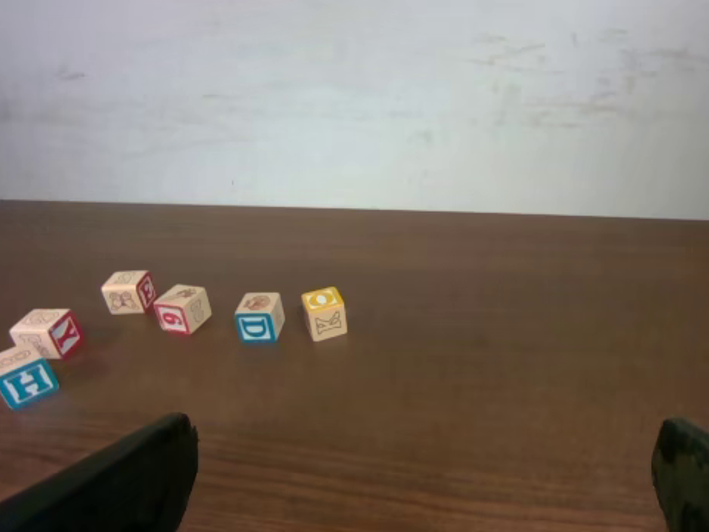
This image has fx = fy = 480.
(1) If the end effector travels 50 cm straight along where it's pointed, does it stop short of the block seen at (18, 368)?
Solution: No.
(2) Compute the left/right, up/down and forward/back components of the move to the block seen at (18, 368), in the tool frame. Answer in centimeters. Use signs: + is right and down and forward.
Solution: [-28.4, 13.3, 19.8]
